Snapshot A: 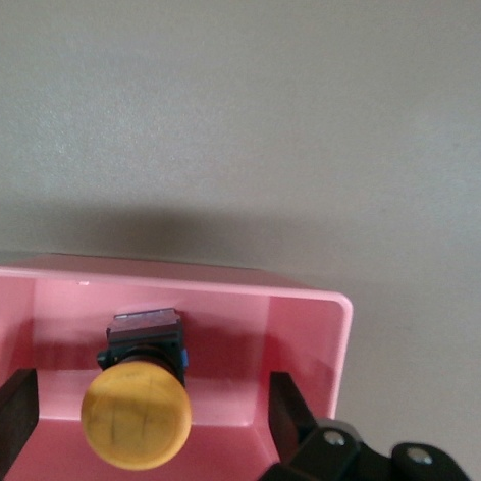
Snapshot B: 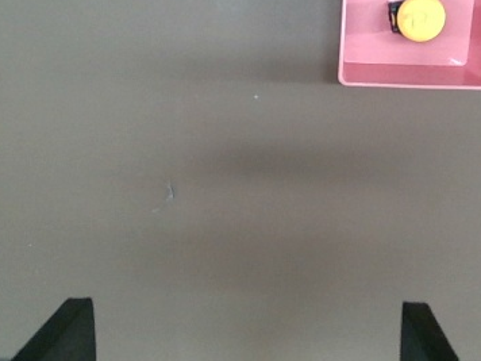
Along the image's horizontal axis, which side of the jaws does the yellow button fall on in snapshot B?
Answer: right
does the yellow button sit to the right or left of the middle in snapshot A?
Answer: left
